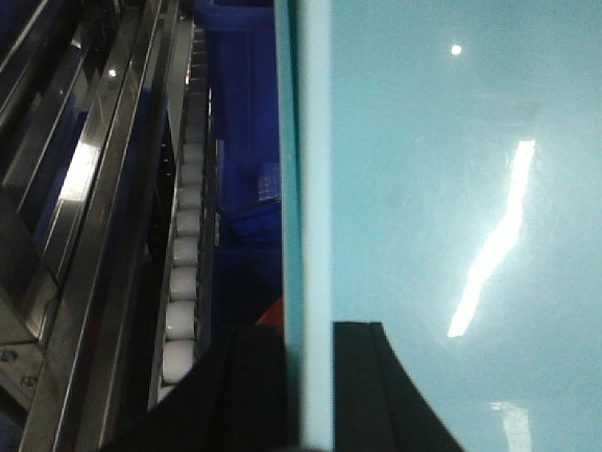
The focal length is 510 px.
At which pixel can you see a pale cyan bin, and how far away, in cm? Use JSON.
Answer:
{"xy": [473, 188], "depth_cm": 20.1}

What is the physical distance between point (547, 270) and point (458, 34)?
98 mm

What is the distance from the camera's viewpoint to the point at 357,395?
0.09 m

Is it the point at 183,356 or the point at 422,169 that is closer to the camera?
the point at 422,169

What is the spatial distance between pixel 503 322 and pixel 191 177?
413 millimetres

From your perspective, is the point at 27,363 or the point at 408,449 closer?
the point at 408,449

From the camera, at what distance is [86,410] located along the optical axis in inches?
14.72

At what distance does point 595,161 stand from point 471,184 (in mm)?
50

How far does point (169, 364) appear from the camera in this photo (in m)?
0.43

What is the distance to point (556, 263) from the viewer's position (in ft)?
0.66

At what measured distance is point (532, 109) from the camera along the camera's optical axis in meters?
0.20

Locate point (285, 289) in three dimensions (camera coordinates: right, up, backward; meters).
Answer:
(-0.003, -0.013, -0.107)

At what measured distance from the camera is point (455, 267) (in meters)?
0.20

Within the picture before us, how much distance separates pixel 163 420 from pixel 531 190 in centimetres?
17.0

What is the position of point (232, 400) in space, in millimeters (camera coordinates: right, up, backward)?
(-12, -29, -87)

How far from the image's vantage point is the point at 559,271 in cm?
20.1

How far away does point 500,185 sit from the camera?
0.20 metres

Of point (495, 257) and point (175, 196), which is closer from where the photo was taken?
point (495, 257)
